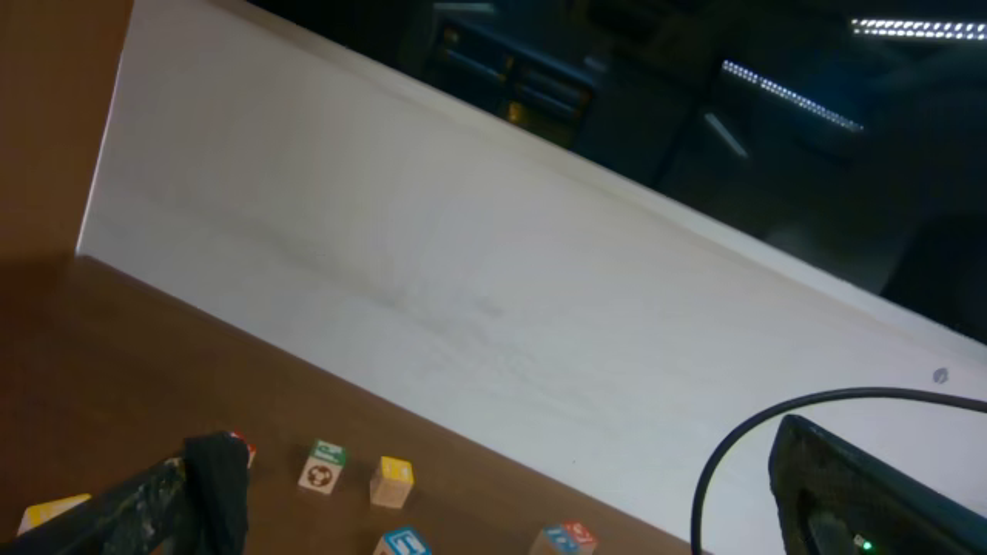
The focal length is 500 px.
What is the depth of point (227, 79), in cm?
61.8
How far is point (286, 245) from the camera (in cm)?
64.2
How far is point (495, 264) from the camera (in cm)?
62.5
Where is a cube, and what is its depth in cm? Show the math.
Location: (392, 483)
Opposite edges: (373, 475), (409, 490)
Size in pixels = √((409 − 373)² + (490 − 475)²) = 39 px
True size ≈ 3.6 cm
Depth = focal length × true size / size in pixels = 500 × 3.6 / 39 = 46.2 cm
